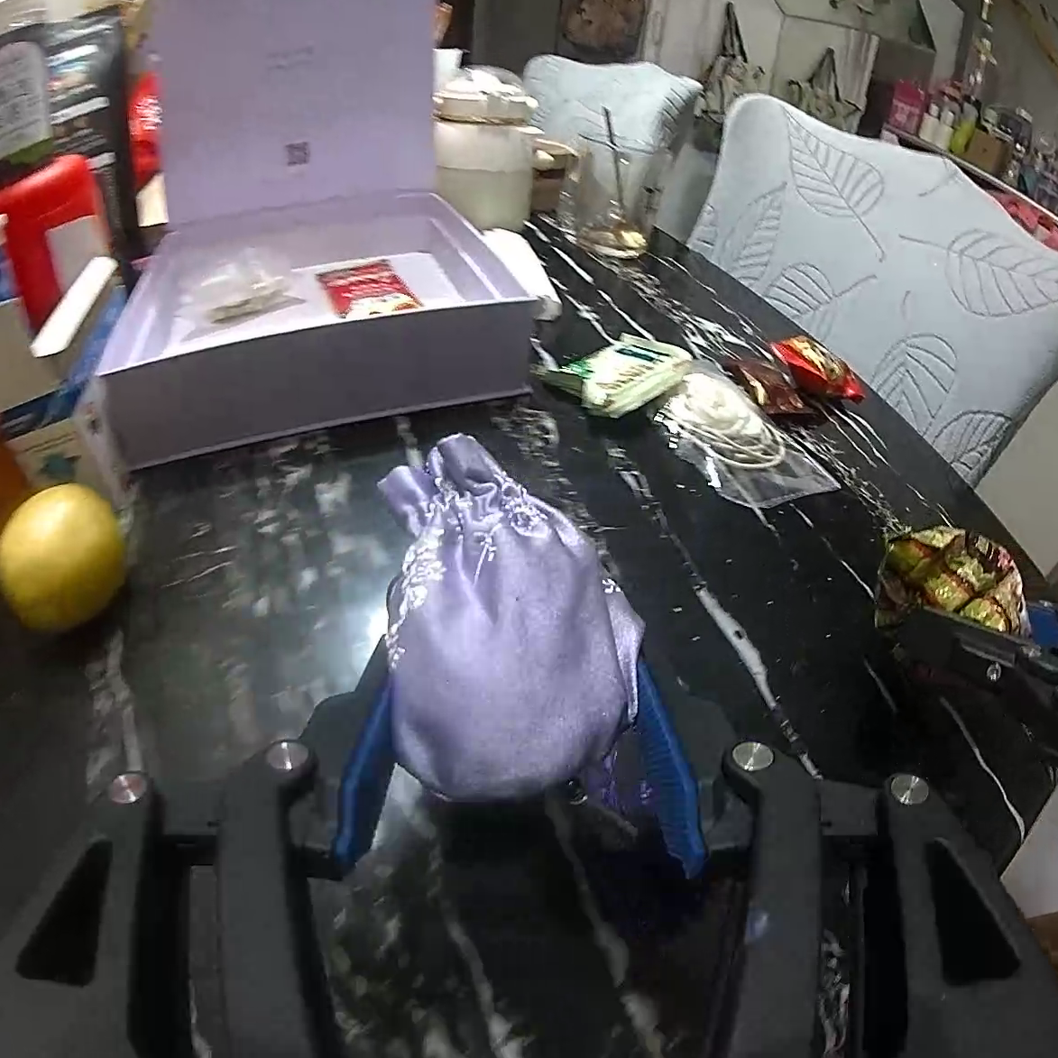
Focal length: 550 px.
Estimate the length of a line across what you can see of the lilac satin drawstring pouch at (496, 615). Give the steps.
Actual size ≈ 4.8 cm
Opposite edges: (388, 620), (632, 611)
Apparent size = √((632 - 388)² + (620 - 611)²) = 244 px
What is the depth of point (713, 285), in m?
0.453
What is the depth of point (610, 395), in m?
0.273
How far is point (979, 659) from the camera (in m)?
0.123
